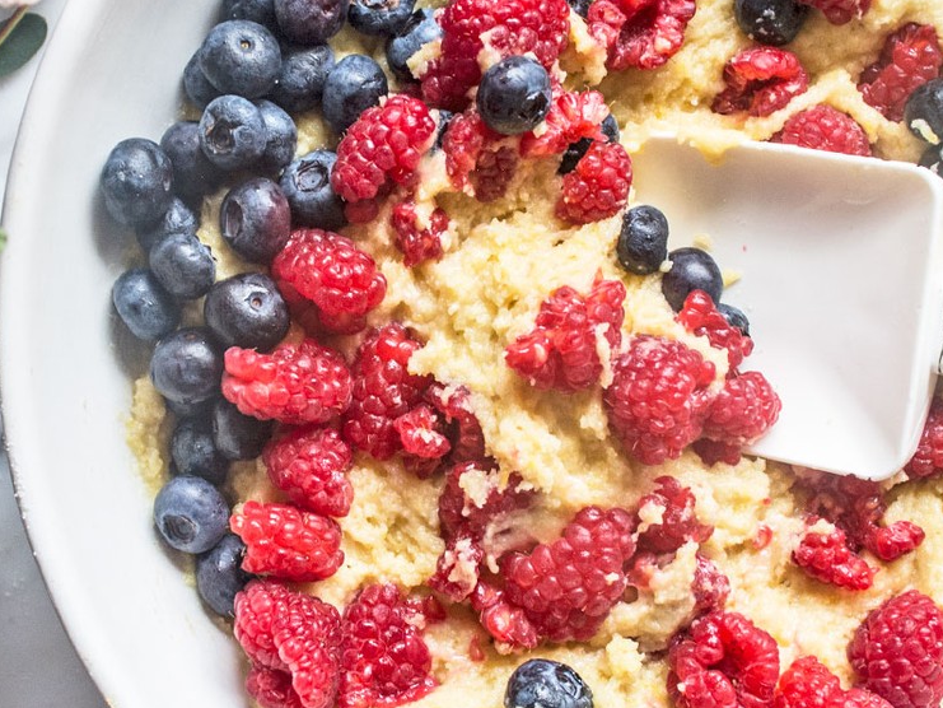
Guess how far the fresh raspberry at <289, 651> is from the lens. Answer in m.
~0.351 m
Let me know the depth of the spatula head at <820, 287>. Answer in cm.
~37.6 cm
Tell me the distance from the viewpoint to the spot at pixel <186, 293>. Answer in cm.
~36.2 cm
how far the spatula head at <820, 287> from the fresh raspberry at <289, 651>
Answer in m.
~0.103 m
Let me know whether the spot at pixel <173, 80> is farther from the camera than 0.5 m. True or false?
false
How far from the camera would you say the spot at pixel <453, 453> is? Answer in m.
~0.372 m
